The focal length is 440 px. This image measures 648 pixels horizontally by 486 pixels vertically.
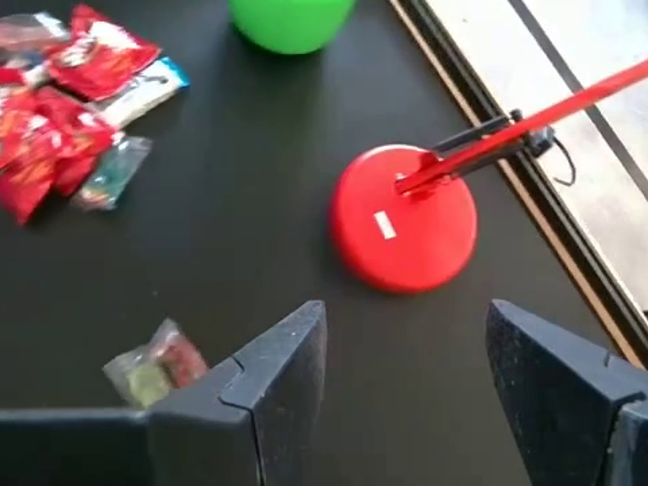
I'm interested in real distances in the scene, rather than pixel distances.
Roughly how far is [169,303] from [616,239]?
68.31 inches

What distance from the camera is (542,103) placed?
166.6 centimetres

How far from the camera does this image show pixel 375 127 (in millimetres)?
461

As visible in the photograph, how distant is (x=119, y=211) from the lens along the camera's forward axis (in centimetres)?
38.5

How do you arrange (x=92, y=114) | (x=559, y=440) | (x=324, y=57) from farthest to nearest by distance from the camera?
1. (x=324, y=57)
2. (x=92, y=114)
3. (x=559, y=440)

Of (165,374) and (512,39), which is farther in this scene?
(512,39)

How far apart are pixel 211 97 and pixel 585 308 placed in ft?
1.478

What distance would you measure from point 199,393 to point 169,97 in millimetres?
409

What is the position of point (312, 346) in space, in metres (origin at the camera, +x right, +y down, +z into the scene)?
(-0.002, 0.020, 0.087)

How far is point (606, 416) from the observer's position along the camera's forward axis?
5.7cm

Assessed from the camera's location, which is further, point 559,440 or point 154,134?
point 154,134

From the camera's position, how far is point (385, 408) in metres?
0.385

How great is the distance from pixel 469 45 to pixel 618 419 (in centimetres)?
187.0

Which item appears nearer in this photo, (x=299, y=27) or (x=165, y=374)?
(x=165, y=374)

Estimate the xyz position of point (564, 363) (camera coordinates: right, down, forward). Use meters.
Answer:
(0.039, 0.020, 0.068)

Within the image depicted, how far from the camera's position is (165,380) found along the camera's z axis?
13.92 inches

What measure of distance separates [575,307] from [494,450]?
181 mm

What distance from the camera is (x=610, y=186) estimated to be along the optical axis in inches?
64.40

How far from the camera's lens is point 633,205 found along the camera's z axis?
5.375 feet

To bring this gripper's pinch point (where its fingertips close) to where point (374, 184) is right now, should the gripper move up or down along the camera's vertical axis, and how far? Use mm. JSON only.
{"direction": "up", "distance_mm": 74}

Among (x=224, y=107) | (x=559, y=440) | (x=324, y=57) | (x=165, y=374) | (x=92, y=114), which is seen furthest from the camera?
(x=324, y=57)

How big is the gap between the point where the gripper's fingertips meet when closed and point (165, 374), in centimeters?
29.8

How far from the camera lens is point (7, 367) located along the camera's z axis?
0.340 metres

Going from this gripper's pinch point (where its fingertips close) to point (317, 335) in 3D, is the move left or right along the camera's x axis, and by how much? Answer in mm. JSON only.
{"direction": "left", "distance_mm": 24}

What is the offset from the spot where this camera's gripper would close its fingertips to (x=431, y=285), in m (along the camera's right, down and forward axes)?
(0.078, 0.021, 0.292)

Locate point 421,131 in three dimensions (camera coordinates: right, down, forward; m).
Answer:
(0.108, -0.123, 0.473)

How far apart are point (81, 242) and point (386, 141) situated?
0.968ft
